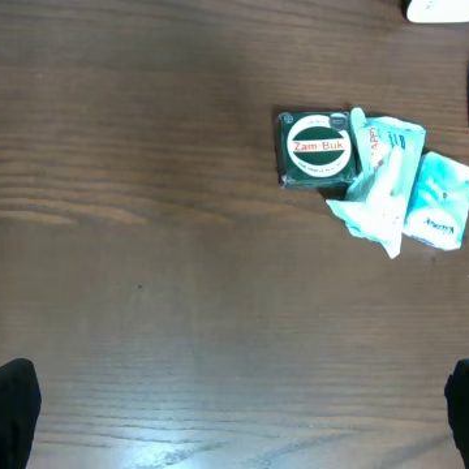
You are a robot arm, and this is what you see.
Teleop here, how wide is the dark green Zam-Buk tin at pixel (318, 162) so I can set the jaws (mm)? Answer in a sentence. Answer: A grasp on the dark green Zam-Buk tin at pixel (318, 162) requires a jaw opening of about 64 millimeters.
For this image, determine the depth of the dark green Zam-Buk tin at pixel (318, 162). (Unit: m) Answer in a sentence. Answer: Seen from the camera, the dark green Zam-Buk tin at pixel (318, 162) lies at a depth of 0.360 meters.
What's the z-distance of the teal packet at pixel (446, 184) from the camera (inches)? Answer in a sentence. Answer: The range from the camera to the teal packet at pixel (446, 184) is 14.3 inches.
